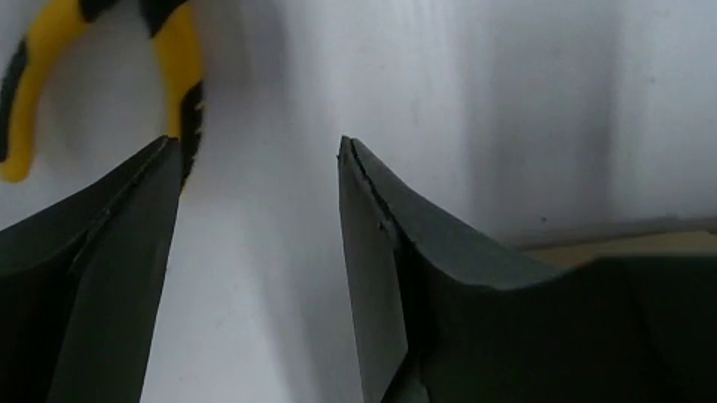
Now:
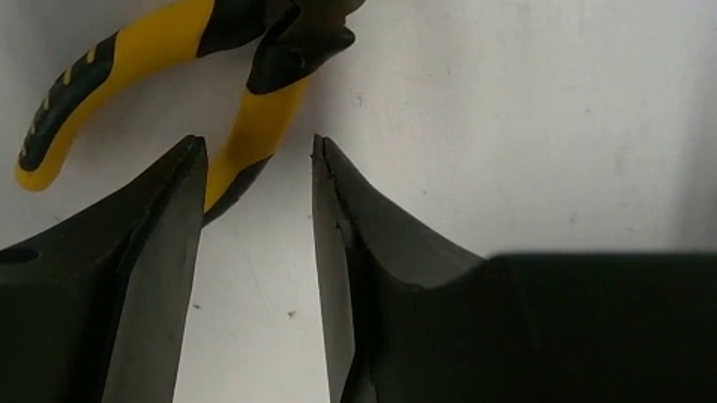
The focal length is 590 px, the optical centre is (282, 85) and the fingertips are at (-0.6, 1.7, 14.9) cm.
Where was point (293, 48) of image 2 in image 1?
out of view
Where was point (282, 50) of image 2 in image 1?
out of view
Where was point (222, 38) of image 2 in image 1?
[96, 1]
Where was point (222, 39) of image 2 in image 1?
[97, 2]
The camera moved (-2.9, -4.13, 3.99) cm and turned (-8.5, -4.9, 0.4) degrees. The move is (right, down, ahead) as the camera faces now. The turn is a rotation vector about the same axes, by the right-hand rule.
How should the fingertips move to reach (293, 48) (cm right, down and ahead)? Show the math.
In image 1: out of view, so can't triangulate
Depth ~ 13.0 cm
Right of the camera = (x - centre x) * depth / focal length = (293 - 282) * 13.0 / 590 = 0.2 cm
Down from the camera = (y - centre y) * depth / focal length = (48 - 85) * 13.0 / 590 = -0.8 cm
From the fingertips = (right, down, depth) - fingertips = (0.2, -0.8, 13.0) - (-0.6, 1.7, 14.9) = (0.8, -2.5, -1.9) cm
Is that point where the fingertips would close? no
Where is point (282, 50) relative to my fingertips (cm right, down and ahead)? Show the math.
In image 1: out of view, so can't triangulate
Depth ~ 13.1 cm
Right of the camera = (x - centre x) * depth / focal length = (282 - 282) * 13.1 / 590 = 0.0 cm
Down from the camera = (y - centre y) * depth / focal length = (50 - 85) * 13.1 / 590 = -0.8 cm
From the fingertips = (right, down, depth) - fingertips = (0.0, -0.8, 13.1) - (-0.6, 1.7, 14.9) = (0.6, -2.5, -1.8) cm
Is that point where the fingertips would close? no
